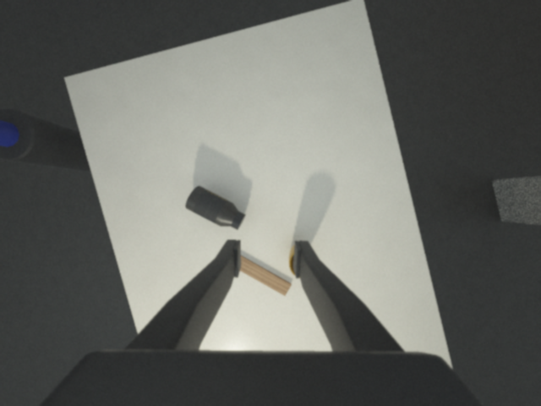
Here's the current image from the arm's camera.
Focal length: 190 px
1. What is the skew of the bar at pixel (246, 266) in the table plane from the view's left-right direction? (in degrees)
About 30°
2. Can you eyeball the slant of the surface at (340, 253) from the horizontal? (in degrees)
About 0°
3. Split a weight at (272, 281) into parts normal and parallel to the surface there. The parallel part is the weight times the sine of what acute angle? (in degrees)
About 1°
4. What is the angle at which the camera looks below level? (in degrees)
About 88°
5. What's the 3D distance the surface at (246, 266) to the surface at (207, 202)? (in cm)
About 13.5 centimetres
